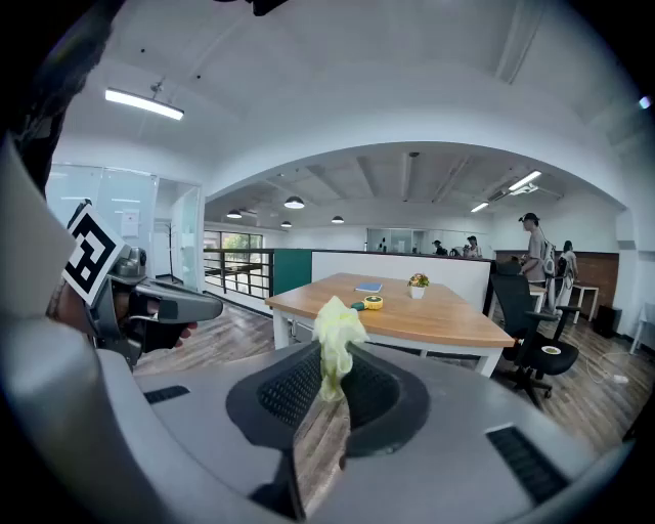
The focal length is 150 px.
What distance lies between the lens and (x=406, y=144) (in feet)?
4.47

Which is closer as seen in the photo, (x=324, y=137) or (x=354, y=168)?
(x=324, y=137)

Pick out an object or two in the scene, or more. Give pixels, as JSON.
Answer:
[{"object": "cloth", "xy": [336, 331]}]

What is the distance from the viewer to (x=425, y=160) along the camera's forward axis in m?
3.08

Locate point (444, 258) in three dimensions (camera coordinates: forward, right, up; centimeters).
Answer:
(122.3, 103.5, 6.2)

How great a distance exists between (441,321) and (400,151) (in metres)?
1.89

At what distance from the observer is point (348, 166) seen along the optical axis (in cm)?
398.7

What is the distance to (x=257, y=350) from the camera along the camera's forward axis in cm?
149.3

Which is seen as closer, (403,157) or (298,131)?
(298,131)

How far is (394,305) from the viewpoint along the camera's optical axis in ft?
2.34

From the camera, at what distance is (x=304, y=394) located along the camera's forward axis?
7.7cm

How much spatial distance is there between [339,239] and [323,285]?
5625mm

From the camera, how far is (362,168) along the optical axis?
400.5 cm

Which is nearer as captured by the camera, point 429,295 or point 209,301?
point 209,301

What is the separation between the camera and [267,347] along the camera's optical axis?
158.3 cm

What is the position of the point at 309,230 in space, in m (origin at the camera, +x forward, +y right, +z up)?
(6.946, -0.952, 1.572)

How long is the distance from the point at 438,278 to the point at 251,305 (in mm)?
2811

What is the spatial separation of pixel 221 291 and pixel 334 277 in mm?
2955
